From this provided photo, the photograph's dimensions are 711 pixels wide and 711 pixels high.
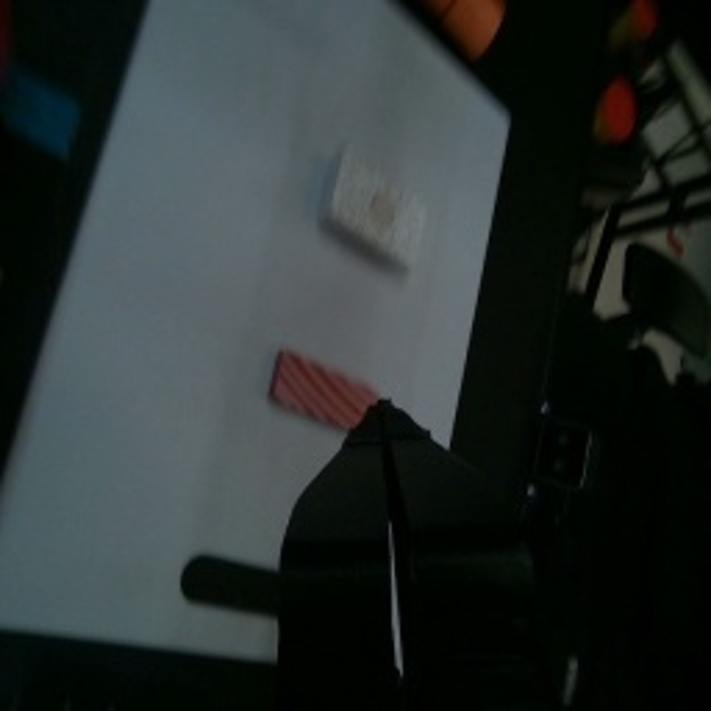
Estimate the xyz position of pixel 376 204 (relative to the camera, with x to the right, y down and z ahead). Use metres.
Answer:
(0.012, -0.069, 0.261)

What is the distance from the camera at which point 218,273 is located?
223mm

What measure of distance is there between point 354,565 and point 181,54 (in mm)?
206

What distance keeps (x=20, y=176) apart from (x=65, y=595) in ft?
0.484

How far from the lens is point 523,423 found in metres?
0.362

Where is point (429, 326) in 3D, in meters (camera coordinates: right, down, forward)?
(0.049, -0.016, 0.296)

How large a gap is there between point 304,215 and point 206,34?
80mm

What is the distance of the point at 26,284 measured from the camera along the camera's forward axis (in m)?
0.186

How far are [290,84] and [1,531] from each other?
0.695 ft

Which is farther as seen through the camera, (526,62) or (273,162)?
(526,62)

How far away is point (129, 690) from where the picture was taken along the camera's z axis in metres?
0.232

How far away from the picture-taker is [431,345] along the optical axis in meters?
0.299

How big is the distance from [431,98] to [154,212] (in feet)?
0.575

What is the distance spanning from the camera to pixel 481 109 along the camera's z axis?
296 millimetres

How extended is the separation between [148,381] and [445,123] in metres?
0.214

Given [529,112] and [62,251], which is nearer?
[62,251]

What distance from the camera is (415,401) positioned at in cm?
29.8

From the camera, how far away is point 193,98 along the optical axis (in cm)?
20.9

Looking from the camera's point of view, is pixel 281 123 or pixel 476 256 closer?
pixel 281 123

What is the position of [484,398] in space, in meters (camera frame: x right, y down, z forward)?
(0.097, 0.023, 0.333)

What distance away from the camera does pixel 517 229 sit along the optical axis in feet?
1.068
